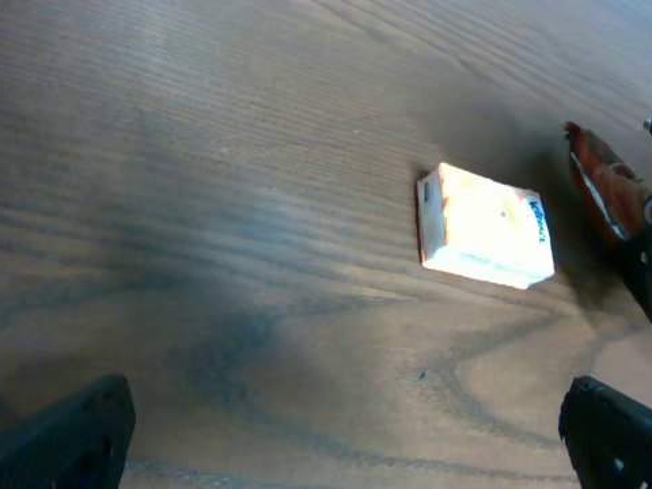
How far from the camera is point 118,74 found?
20.1 cm

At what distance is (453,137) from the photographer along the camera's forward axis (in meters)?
0.28

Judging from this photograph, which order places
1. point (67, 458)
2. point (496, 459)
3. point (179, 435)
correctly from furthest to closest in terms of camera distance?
point (496, 459), point (179, 435), point (67, 458)

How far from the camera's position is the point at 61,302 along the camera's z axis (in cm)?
15.7

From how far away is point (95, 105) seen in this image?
0.625 feet

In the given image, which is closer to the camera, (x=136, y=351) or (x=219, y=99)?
(x=136, y=351)

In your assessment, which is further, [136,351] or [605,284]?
[605,284]

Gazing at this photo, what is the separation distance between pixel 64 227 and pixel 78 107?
0.06 metres

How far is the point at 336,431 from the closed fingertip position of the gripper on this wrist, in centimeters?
9.4

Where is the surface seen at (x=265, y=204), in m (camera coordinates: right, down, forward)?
(-0.028, -0.019, 0.206)

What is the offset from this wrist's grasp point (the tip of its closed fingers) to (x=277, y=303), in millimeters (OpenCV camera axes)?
(-23, -9, 95)

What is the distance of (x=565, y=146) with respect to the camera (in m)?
0.34

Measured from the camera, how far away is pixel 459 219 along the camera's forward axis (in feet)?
0.71

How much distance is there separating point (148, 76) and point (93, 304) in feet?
0.36

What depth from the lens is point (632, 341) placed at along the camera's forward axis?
0.28 m

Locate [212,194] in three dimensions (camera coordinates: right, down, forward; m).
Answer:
(-0.050, -0.022, 0.197)

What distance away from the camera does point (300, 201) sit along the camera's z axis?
0.21 meters

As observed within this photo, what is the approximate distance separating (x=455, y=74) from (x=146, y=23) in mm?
203

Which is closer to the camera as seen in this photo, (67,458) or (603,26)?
(67,458)

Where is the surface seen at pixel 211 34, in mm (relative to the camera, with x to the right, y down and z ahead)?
(-60, -109, 232)

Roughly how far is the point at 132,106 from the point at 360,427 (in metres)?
0.17

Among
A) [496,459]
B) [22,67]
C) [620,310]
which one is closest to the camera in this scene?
[22,67]

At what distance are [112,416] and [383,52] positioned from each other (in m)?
0.27

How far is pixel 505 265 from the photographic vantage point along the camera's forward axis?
221 millimetres

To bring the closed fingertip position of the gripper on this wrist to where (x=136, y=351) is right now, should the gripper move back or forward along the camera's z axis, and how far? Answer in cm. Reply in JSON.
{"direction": "forward", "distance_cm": 6.6}

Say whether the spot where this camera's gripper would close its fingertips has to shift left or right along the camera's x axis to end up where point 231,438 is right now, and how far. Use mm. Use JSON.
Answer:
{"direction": "left", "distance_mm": 37}
